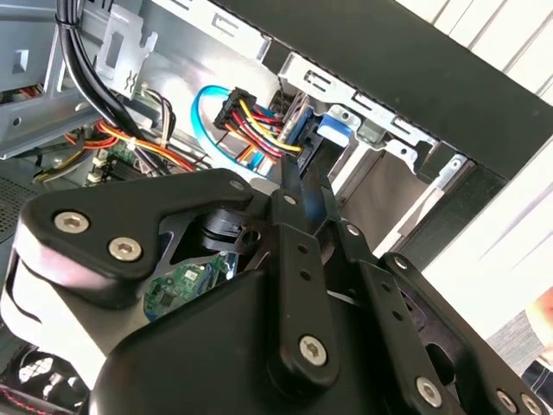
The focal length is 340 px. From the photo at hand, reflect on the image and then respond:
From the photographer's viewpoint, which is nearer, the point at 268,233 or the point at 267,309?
the point at 267,309

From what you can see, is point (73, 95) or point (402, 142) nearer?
point (402, 142)

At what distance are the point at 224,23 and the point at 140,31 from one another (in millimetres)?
144

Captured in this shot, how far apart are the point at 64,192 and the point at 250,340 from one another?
0.170 feet

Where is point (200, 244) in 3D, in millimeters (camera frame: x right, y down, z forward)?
(-24, 12, 107)

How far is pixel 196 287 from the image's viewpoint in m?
0.421

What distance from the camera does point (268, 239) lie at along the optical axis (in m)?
0.100

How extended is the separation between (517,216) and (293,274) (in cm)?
37.4

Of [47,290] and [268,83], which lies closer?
[47,290]

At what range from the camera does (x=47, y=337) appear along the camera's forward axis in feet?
0.248

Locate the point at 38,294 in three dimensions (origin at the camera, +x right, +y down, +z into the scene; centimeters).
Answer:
(-5.0, 1.9, 7.1)

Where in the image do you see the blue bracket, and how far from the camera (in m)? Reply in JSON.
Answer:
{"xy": [333, 130], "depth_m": 0.171}

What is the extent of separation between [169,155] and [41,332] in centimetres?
19.7

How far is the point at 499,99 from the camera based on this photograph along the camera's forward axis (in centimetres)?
14.6

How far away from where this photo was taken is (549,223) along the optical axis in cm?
36.0

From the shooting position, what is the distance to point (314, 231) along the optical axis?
13.2 cm

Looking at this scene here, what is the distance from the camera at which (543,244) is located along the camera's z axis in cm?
37.2

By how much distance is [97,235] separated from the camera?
0.069m
